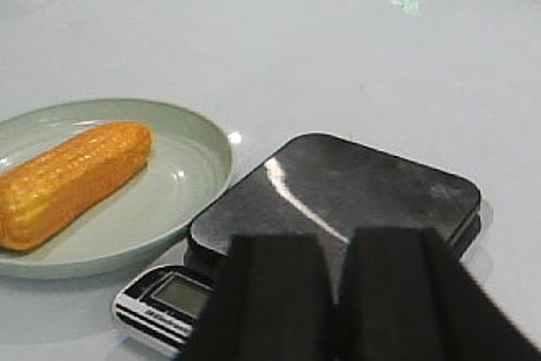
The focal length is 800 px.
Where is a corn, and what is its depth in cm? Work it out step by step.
Location: (35, 199)
Endpoints: (48, 152), (83, 211)
Size in the image = sqrt((83 - 48)^2 + (211 - 152)^2) = 69 px
True size: about 4.4 cm
Distance from the camera = focal length * true size / size in the image = 800 * 4.4 / 69 = 51.0 cm
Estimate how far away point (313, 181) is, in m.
0.499
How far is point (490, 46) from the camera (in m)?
0.778
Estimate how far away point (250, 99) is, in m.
0.679
